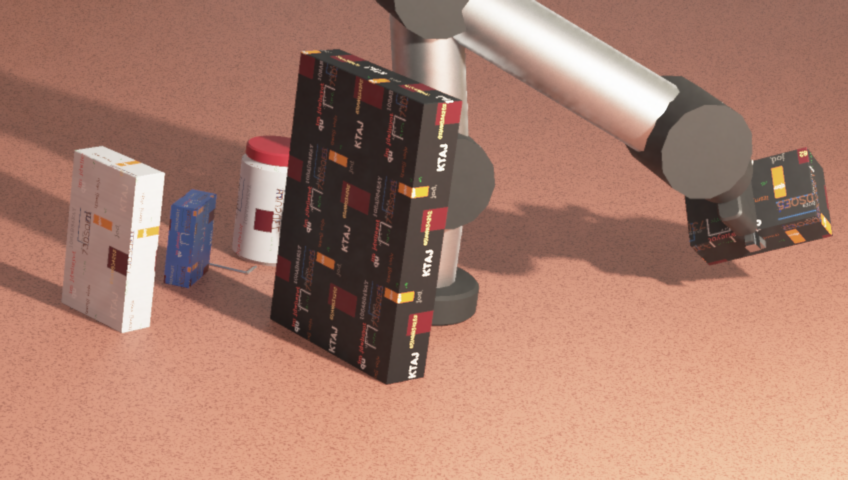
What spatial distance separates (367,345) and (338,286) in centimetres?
7.1

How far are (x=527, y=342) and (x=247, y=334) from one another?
1.007 ft

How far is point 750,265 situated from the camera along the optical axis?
2834 millimetres

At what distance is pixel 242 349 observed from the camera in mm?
2347

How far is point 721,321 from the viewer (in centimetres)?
262.2

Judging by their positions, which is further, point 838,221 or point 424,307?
point 838,221

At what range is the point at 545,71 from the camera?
2387mm

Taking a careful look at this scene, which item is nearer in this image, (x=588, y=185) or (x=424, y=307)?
(x=424, y=307)

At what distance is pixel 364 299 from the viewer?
2315 millimetres

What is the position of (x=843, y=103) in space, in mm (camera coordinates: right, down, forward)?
(676, -220, 3712)

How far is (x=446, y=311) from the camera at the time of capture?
2.479m

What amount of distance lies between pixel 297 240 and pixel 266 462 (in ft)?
1.179

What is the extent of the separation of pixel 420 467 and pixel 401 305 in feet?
0.706

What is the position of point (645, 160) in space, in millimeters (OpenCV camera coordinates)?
(233, -84, 2419)

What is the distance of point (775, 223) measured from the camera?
2578 millimetres

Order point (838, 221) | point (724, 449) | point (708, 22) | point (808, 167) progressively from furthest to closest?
point (708, 22) → point (838, 221) → point (808, 167) → point (724, 449)

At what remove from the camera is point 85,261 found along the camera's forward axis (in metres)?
2.368

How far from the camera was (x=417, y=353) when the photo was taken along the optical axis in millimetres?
2319

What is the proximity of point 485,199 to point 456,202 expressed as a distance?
0.033 m

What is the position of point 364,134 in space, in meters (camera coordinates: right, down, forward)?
(-0.059, -0.105, 2.286)

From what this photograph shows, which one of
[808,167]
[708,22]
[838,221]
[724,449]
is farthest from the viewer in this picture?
[708,22]

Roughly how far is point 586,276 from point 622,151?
1.905 feet
